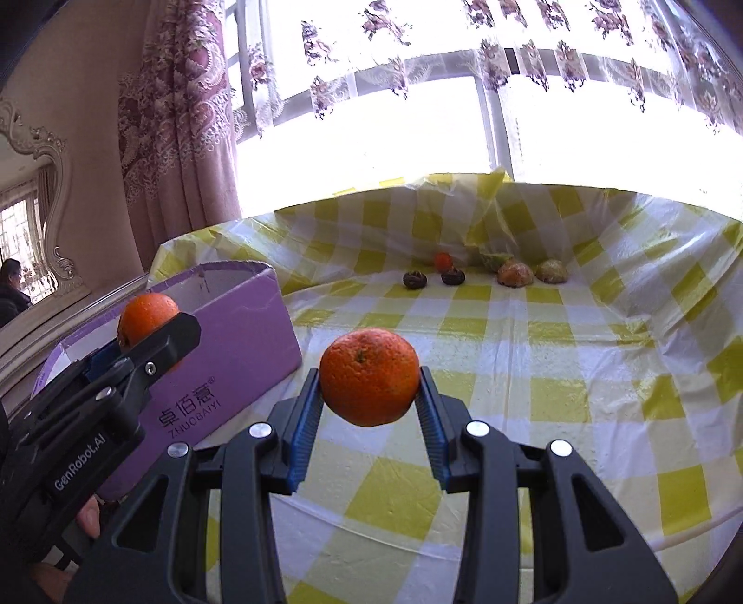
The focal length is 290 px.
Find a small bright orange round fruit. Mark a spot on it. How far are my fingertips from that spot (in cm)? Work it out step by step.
Where the fingertips would meet: at (372, 385), depth ≈ 12.9 cm
Small bright orange round fruit: at (370, 370), depth ≈ 10.0 cm
Forward = object depth - fingertip depth = 10.0 - 12.9 = -2.9 cm
Right of the fingertips ≈ -0.1 cm
Down from the fingertips ≈ -1.4 cm
Distance = √(forward² + right² + down²) = √((-2.9)² + (-0.1)² + (-1.4)²) = 3.2 cm
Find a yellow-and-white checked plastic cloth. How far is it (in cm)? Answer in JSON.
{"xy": [360, 519], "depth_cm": 15.0}
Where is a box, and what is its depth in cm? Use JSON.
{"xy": [249, 349], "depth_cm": 26.5}
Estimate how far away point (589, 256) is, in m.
0.392
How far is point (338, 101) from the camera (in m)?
0.567
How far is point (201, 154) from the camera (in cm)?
51.5
